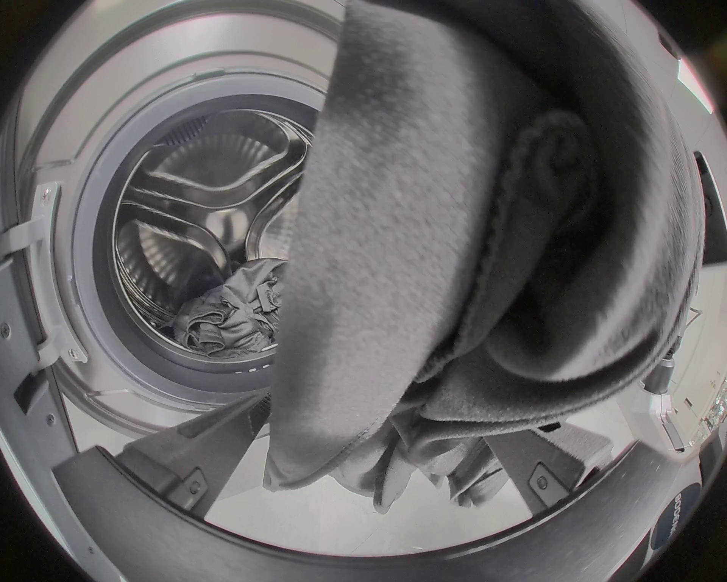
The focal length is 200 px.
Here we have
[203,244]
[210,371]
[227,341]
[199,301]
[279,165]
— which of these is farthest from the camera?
[279,165]

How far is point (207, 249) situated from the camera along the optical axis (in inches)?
12.86

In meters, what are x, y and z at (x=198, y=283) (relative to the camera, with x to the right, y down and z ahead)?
(-0.354, -0.012, 0.345)

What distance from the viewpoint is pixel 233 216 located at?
1.091 ft

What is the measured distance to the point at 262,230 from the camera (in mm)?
390

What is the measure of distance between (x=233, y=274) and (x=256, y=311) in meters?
0.078

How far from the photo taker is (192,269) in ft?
1.075

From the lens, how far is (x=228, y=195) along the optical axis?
0.311 meters

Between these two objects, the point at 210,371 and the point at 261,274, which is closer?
the point at 210,371

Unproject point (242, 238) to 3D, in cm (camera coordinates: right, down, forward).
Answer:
(-25.0, -10.4, 35.9)

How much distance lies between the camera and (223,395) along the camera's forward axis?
16.9cm

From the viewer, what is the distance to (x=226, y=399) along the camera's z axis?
0.171 meters

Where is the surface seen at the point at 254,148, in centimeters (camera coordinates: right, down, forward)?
(-22.5, -29.0, 31.9)

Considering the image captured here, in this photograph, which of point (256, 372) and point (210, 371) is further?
point (256, 372)

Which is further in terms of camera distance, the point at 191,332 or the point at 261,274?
the point at 261,274

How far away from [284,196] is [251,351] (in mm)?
335

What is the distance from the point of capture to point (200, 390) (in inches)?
5.85

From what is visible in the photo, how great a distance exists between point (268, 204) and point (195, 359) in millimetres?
327

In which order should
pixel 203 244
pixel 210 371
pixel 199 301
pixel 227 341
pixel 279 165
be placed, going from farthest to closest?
pixel 279 165 > pixel 203 244 > pixel 199 301 > pixel 227 341 > pixel 210 371

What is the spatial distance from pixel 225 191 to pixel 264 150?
0.122m

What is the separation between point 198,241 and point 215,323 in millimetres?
214

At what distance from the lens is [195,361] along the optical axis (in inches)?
7.18

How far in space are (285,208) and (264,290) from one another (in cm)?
20.8
